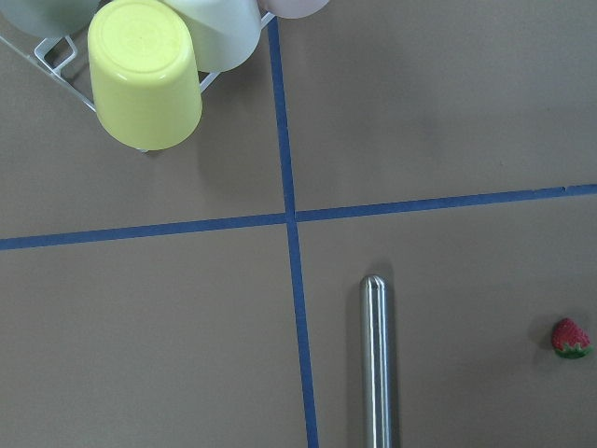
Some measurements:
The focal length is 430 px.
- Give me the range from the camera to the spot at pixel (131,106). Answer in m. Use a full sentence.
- From the viewpoint of this photo, the spot at pixel (131,106) is 0.265 metres away.
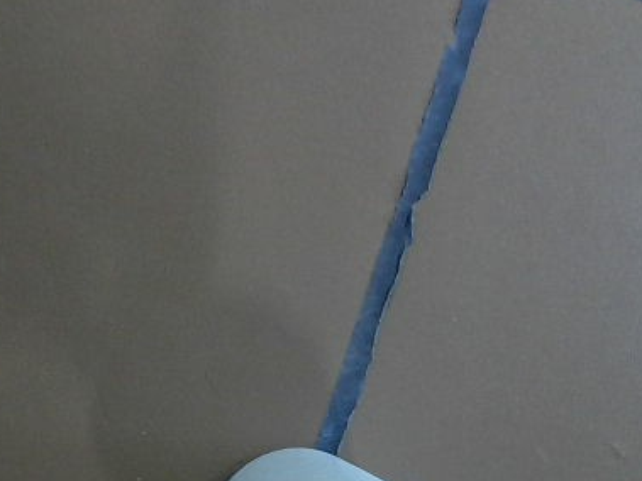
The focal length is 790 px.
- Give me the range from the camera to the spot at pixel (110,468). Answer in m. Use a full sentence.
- From the viewpoint of this photo, the spot at pixel (110,468) is 0.249 metres away.
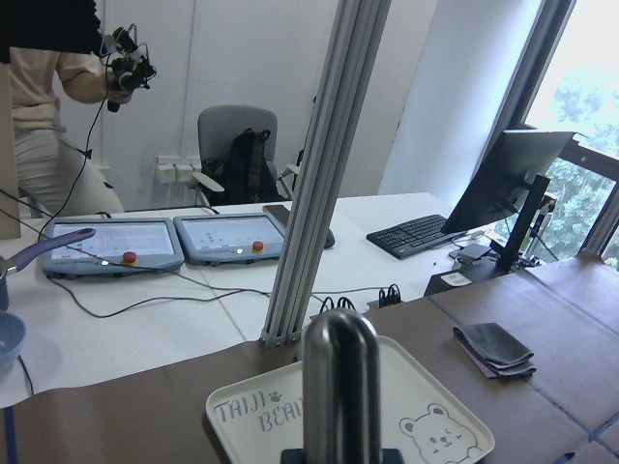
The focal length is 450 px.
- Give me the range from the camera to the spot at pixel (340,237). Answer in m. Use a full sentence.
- From the viewpoint of this photo, the spot at pixel (340,237) is 1.431 metres away.
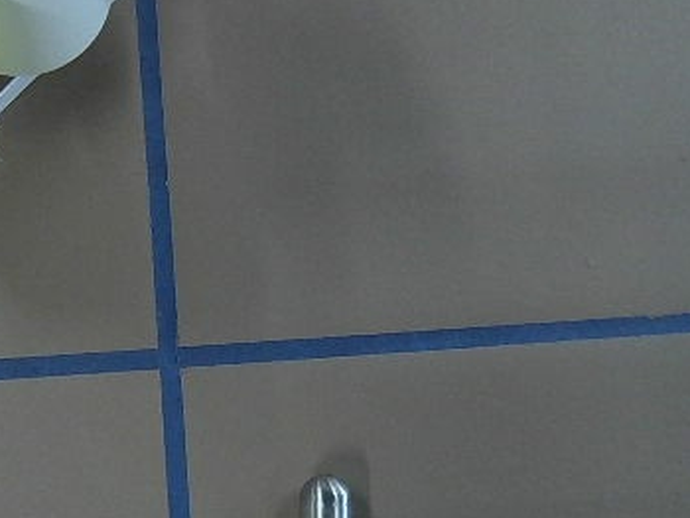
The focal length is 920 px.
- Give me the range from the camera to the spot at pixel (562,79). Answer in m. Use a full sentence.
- From the viewpoint of this photo, the spot at pixel (562,79) is 0.475 metres away.
